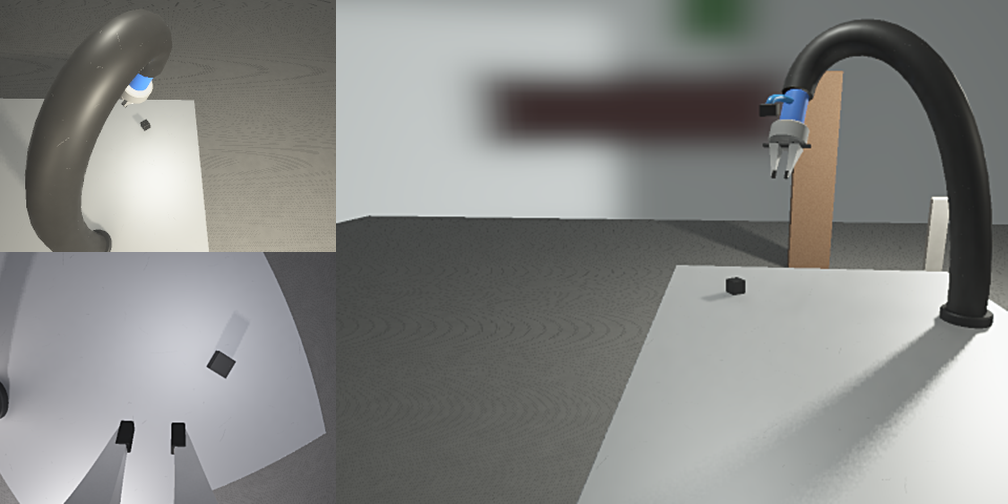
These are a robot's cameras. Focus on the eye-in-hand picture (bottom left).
Question: How far forward, along the gripper's axis, is the cube at (220,364) from the tips of the jaws? Use cm.
Answer: 21.2 cm

Question: How far left or right should I steer the arm to line up with the cube at (220,364)? Use cm.
Answer: right by 8.1 cm

